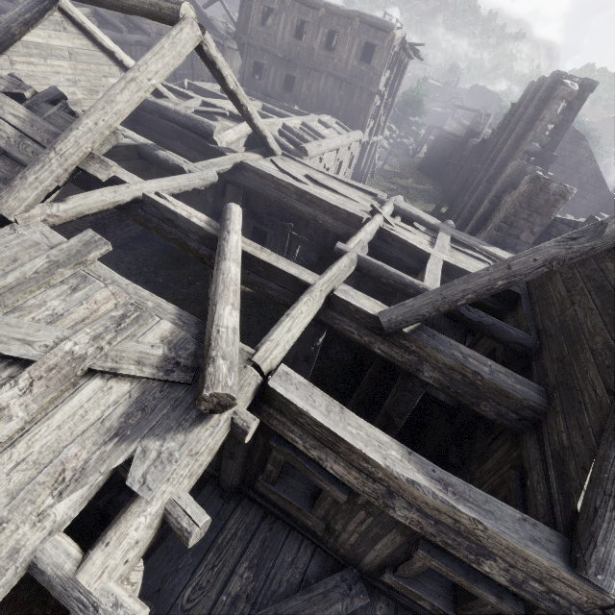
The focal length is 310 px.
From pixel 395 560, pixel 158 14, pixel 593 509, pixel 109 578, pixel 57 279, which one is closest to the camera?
pixel 109 578

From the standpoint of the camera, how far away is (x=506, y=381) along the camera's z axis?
5316mm

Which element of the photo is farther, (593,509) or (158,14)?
(158,14)

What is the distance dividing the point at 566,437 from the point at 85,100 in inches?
553

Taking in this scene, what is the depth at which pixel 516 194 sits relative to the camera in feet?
36.0

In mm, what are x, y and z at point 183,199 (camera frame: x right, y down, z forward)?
(-4714, -4095, 11648)

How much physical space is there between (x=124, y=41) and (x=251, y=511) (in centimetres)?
2853

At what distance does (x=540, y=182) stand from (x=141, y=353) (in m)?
12.4

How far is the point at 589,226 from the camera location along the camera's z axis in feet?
15.7

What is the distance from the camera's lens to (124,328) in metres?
3.92

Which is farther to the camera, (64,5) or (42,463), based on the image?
(64,5)

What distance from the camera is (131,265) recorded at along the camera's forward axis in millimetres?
12680

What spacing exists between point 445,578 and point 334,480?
2.50 m

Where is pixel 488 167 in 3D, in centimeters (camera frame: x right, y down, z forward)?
(1292, -997, 2194)

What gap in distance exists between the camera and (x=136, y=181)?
682 centimetres

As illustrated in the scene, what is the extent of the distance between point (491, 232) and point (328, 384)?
327 inches

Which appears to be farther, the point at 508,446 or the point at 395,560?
the point at 508,446

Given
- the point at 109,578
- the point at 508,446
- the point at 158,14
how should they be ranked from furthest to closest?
the point at 158,14, the point at 508,446, the point at 109,578

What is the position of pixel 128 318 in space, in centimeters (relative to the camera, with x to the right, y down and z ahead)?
(-234, 14, 402)

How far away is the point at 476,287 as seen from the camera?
5.00 meters

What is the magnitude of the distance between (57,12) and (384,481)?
12883 millimetres

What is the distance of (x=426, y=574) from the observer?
4.77 meters

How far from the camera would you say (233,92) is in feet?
26.0
